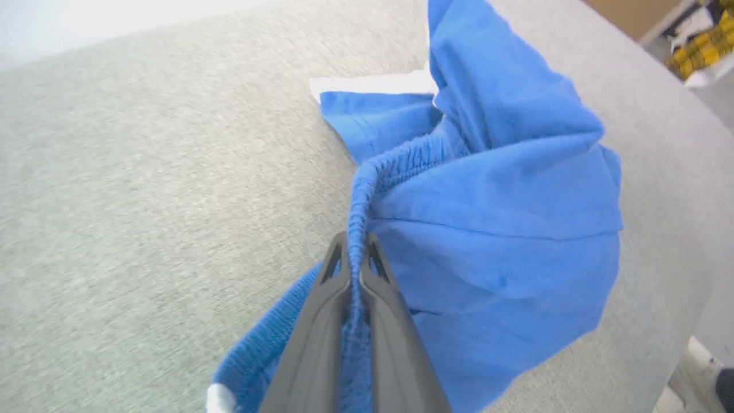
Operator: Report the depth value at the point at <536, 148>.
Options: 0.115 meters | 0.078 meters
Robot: 0.115 meters
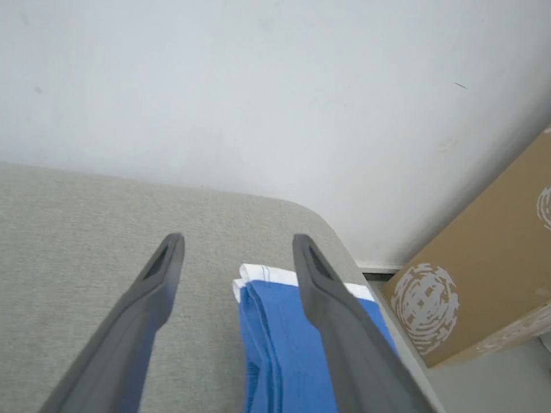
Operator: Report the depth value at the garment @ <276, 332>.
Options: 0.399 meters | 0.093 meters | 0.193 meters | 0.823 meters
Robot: 0.193 meters
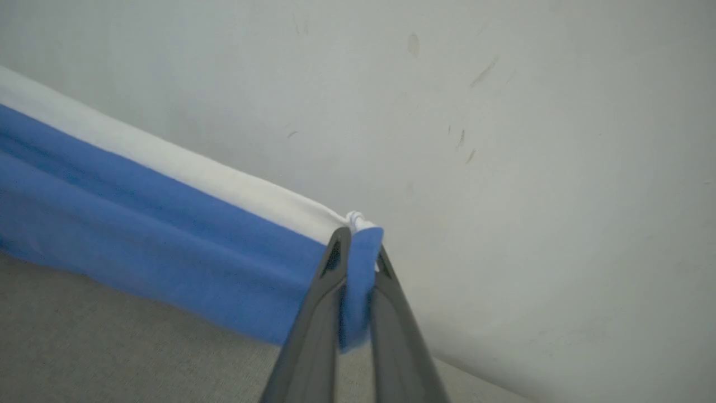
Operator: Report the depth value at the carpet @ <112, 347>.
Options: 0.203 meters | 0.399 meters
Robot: 0.203 meters
